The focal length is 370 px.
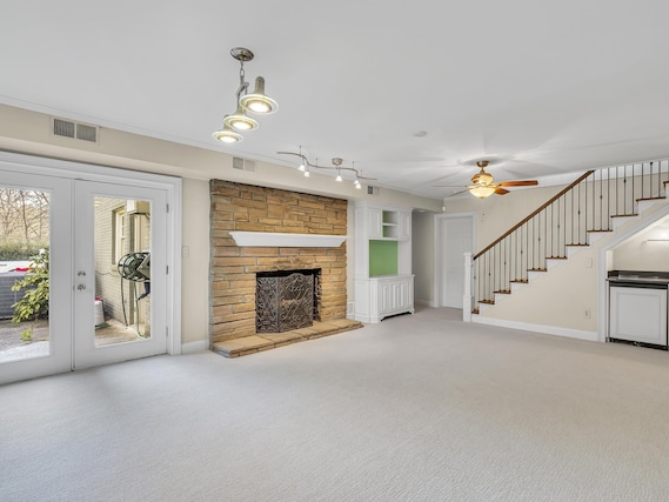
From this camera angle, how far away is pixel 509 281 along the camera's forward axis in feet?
22.5

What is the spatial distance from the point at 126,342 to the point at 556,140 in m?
5.40

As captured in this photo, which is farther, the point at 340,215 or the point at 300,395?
the point at 340,215

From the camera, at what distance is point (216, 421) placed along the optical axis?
2869 mm

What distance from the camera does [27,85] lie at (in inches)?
112

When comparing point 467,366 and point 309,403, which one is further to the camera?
point 467,366

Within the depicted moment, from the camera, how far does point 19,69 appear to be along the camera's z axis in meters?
2.61

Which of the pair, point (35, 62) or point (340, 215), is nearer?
point (35, 62)

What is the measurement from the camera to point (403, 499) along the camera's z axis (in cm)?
195

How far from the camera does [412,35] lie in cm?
210

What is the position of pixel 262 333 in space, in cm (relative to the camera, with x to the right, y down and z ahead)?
(-104, 121, 543)

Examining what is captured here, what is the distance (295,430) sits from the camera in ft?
8.85

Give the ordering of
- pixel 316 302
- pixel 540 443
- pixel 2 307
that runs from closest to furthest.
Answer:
1. pixel 540 443
2. pixel 2 307
3. pixel 316 302

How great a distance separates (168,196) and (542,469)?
181 inches

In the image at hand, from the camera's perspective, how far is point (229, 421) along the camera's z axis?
2.87m

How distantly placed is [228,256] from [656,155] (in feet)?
18.5

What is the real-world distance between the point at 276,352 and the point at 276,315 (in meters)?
0.81

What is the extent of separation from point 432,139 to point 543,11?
2.11 m

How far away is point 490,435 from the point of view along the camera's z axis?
258cm

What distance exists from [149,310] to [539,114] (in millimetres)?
4737

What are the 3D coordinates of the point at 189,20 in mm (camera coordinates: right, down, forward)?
(-774, -1237, 2004)

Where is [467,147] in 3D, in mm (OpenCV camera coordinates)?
(1556, -1208, 4229)

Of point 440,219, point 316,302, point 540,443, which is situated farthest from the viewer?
point 440,219
